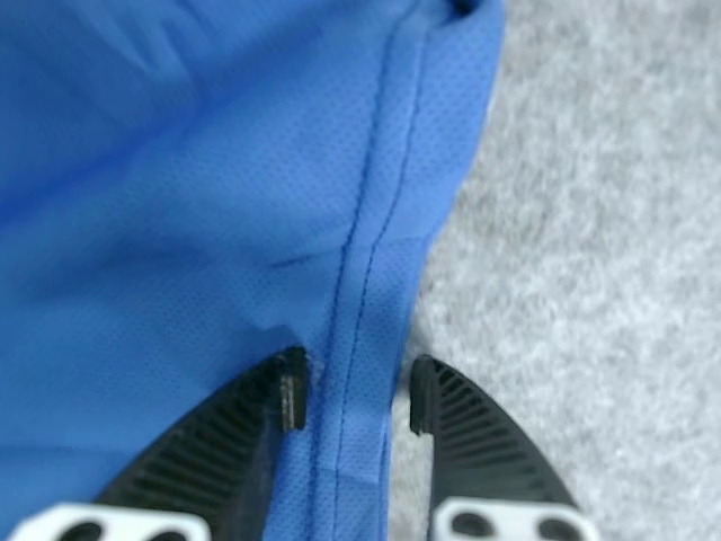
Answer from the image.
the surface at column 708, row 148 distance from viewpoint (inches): 5.3
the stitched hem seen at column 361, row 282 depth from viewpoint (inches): 5.1
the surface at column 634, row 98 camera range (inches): 5.2
